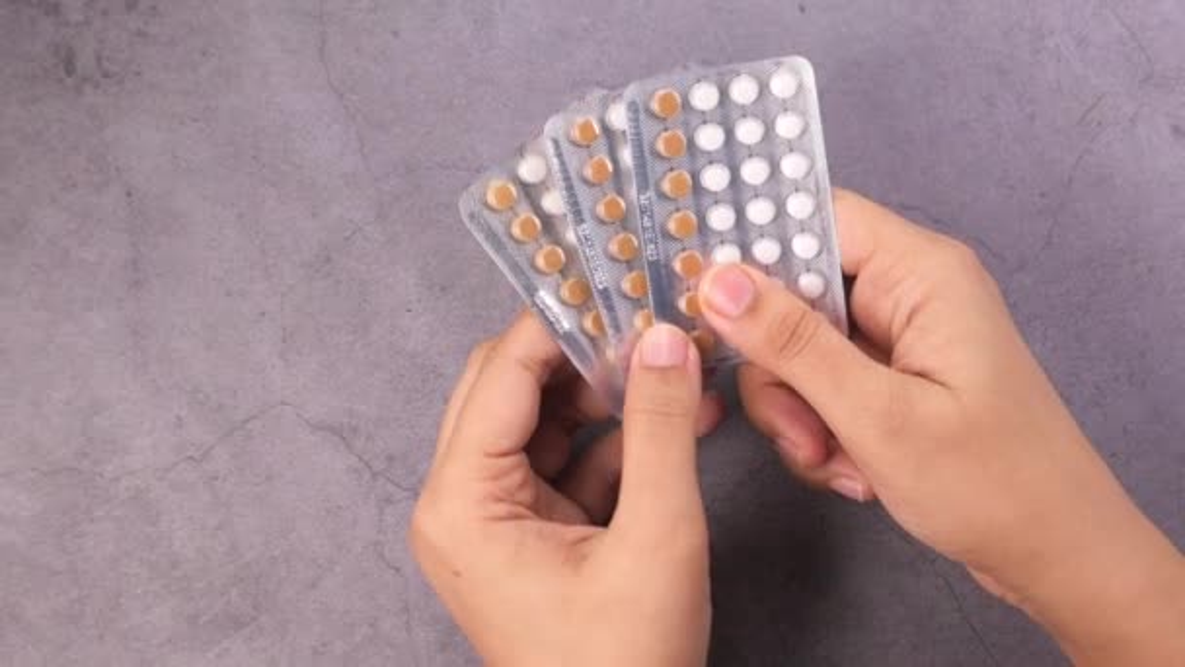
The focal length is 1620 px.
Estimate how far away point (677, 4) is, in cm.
55.8
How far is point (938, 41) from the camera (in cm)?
55.8
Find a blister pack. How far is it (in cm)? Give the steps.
Position in the image: (731, 186)
Opposite edges: (712, 69), (731, 357)
Span in pixels = sqrt((731 - 712)^2 + (357 - 69)^2) = 289 px
Physical span: about 8.6 cm
Depth = focal length * physical span / span in pixels = 1620 * 8.6 / 289 = 48.2 cm
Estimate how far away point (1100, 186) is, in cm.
55.5
